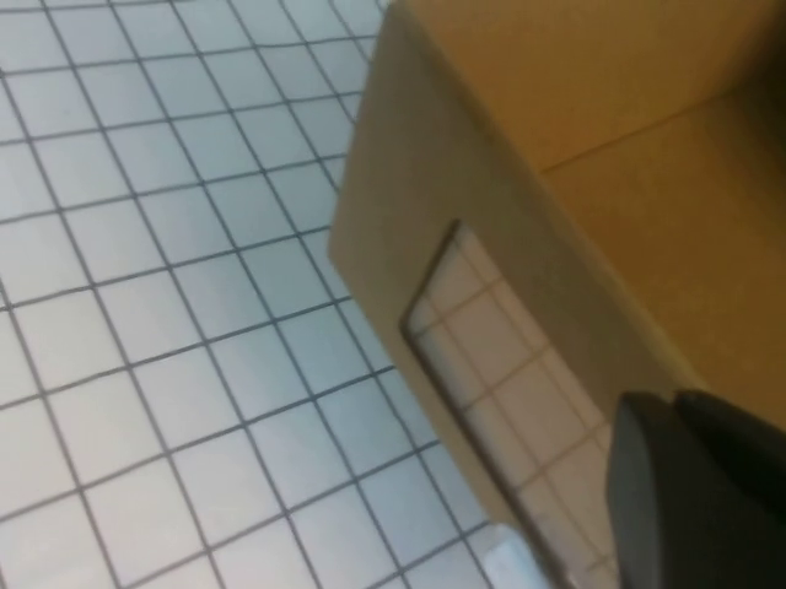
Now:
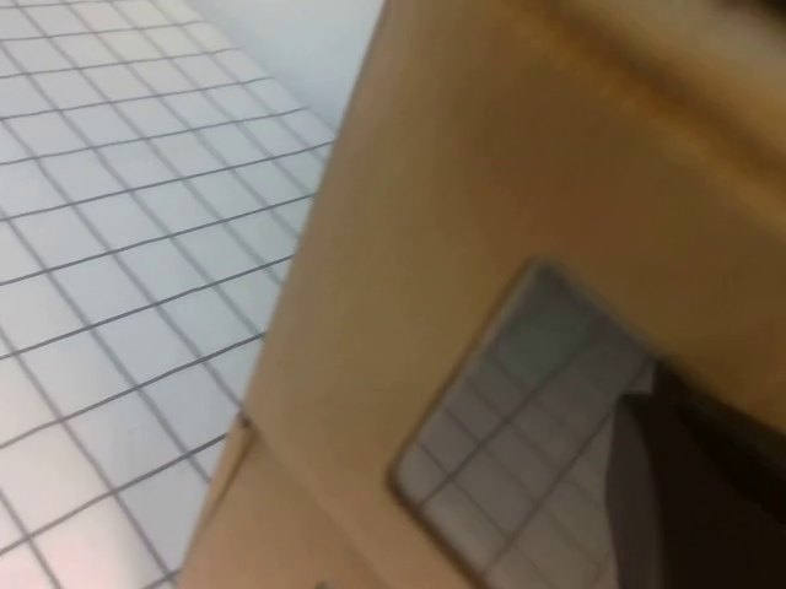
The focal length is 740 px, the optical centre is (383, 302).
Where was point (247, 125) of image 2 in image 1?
out of view
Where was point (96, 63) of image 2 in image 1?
out of view
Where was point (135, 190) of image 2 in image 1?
out of view
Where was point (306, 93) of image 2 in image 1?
out of view
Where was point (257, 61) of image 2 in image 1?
out of view
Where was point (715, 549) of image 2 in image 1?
on the gripper
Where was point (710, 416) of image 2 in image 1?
on the gripper
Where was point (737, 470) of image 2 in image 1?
on the gripper
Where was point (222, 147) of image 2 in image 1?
out of view
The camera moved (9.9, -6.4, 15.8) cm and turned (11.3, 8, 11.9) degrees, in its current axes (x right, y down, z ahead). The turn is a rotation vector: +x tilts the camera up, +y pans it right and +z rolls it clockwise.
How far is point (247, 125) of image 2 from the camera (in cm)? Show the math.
In image 1: out of view, so can't triangulate
Depth ≈ 61.9 cm
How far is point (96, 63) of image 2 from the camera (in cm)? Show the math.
In image 1: out of view, so can't triangulate
Depth ≈ 61.6 cm
